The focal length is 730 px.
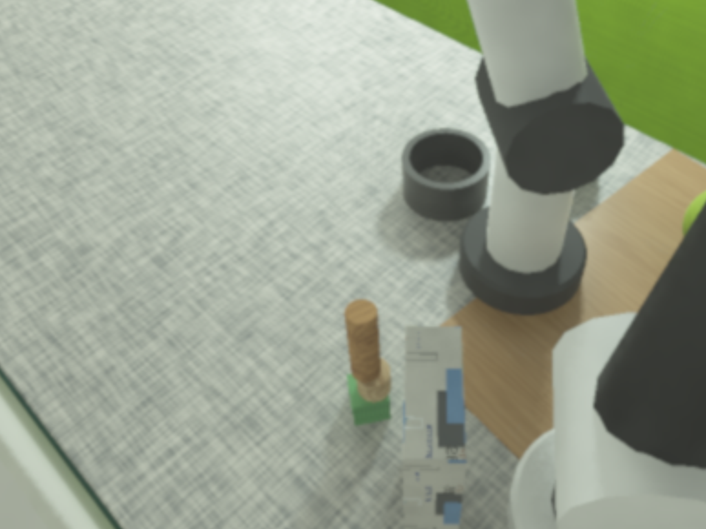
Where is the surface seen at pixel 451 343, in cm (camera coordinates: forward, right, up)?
(45.0, 6.1, -4.8)

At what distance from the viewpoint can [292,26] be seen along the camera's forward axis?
38.66 inches

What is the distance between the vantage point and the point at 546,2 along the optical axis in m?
0.433

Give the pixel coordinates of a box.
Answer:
(433,444)

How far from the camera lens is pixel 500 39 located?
1.506 ft

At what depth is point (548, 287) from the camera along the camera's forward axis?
63.4 cm

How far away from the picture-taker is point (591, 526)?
0.406 meters

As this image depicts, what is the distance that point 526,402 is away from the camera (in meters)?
0.606

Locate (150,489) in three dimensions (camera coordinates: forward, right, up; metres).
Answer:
(0.586, -0.154, -0.170)

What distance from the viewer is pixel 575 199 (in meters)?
0.747

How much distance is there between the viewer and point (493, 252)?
0.653 m

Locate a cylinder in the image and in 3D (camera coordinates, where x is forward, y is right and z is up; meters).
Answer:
(363, 340), at (0.523, 0.009, -0.052)
